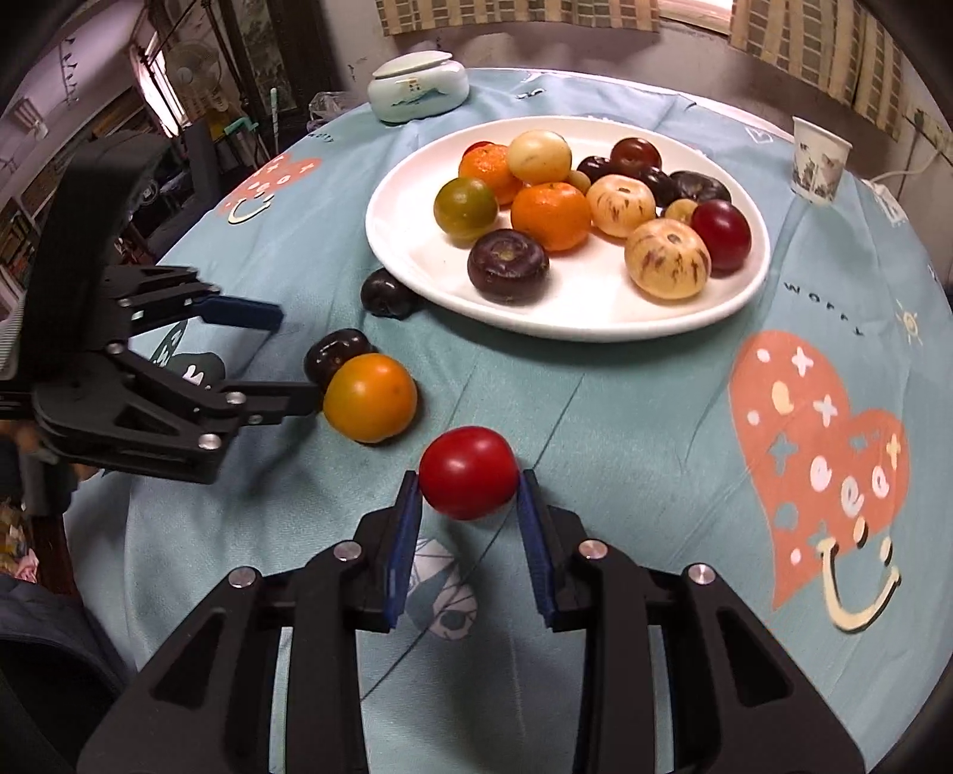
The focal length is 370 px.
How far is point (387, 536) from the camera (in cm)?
8.1
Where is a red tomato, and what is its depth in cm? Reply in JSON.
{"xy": [468, 471], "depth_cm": 10.7}
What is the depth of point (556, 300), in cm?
17.8
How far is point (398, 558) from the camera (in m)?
0.076
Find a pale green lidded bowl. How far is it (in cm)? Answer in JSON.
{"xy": [416, 92], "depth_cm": 33.5}
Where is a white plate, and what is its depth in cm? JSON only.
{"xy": [595, 310], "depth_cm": 17.1}
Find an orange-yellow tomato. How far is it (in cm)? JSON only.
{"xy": [370, 395], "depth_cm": 14.3}
